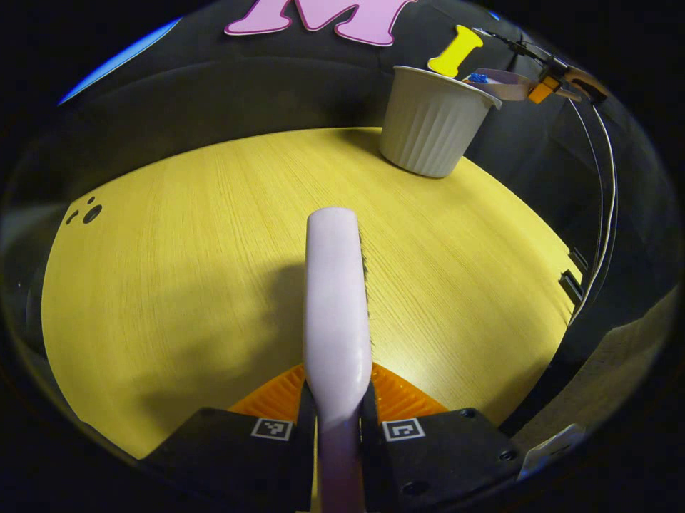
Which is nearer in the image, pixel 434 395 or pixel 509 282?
pixel 434 395

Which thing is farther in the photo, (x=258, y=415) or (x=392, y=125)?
(x=392, y=125)

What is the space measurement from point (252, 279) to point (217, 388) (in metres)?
0.123

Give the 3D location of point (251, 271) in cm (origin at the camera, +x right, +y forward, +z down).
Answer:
(-9.1, 21.5, 1.7)

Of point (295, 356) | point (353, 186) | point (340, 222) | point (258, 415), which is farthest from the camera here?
point (353, 186)

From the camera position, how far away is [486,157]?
1.849ft

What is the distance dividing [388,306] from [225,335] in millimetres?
159

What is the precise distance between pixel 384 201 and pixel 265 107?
310 millimetres

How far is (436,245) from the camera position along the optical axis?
0.955 ft

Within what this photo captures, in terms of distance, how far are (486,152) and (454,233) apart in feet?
1.644

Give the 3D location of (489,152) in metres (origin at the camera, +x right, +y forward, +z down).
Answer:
(0.472, 0.545, -0.380)

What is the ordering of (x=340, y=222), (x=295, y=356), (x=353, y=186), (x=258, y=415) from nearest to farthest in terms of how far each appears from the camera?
(x=258, y=415) < (x=340, y=222) < (x=295, y=356) < (x=353, y=186)

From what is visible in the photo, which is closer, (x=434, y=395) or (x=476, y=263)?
(x=434, y=395)

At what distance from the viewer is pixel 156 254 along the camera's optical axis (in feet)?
0.651

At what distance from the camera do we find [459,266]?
0.277 metres

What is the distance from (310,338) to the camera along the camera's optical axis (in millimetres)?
111

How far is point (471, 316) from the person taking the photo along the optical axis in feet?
0.760

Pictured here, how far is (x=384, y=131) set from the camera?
40.2 centimetres

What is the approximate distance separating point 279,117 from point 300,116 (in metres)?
0.047

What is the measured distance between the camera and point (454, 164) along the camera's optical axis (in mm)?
397

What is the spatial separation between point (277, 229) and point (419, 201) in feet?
0.755

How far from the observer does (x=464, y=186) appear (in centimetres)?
43.2

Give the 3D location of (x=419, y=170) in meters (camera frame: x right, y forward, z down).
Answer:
(0.152, 0.400, -0.191)
